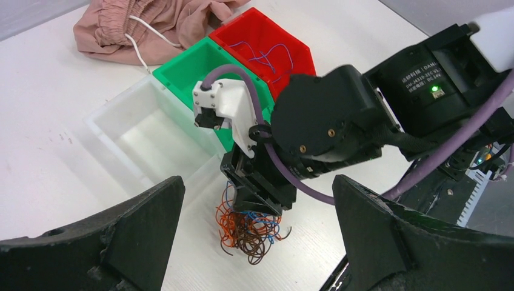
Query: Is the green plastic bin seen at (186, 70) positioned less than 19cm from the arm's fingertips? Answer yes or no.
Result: No.
